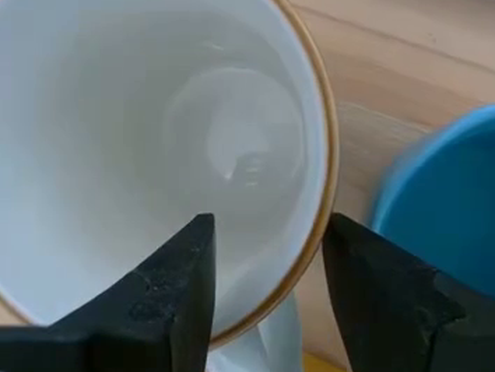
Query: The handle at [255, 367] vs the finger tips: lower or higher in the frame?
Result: lower
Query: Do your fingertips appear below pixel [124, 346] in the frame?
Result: no
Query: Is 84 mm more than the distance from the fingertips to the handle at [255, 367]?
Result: yes
